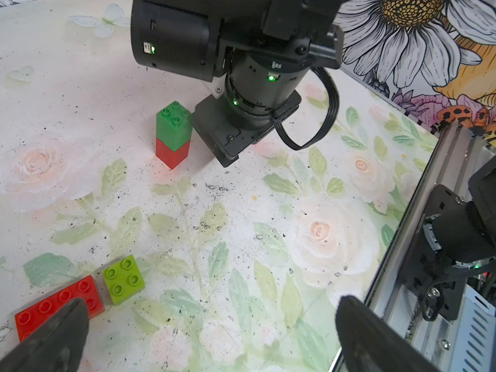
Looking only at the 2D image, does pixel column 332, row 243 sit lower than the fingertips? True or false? False
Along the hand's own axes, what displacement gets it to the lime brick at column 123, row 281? Left: 8.7 centimeters, down: 11.1 centimeters, forward: 10.9 centimeters
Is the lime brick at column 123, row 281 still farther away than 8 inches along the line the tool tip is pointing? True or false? False
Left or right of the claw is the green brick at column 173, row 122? Left
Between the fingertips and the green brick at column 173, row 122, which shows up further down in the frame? The fingertips
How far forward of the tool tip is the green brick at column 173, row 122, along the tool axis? About 21.6 centimeters
